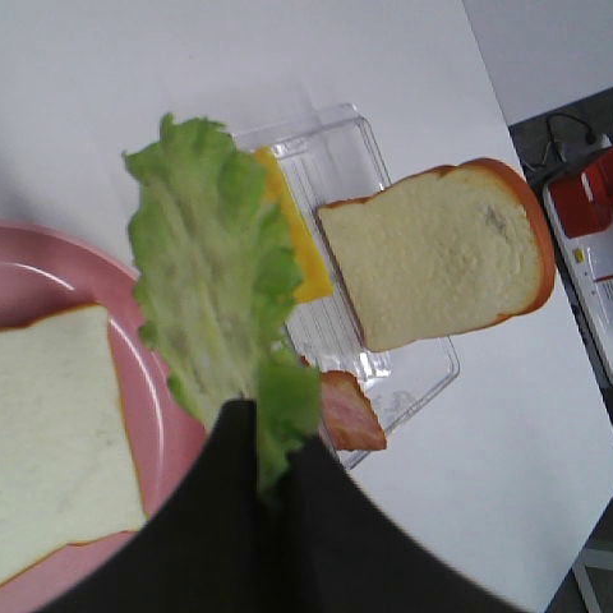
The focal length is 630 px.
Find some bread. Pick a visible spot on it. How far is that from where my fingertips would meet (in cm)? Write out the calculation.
Where the fingertips would meet: at (257, 444), depth ≈ 12.1 cm
Bread: at (443, 254), depth ≈ 37.5 cm
Forward = object depth − fingertip depth = 37.5 − 12.1 = 25.4 cm
Right of the fingertips ≈ 11.0 cm
Down from the fingertips ≈ -4.6 cm
Straight-line distance = √(forward² + right² + down²) = √(25.4² + 11.0² + (-4.6)²) = 28.1 cm
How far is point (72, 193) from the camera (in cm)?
32.5
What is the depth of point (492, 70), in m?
0.62
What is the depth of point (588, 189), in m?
1.63
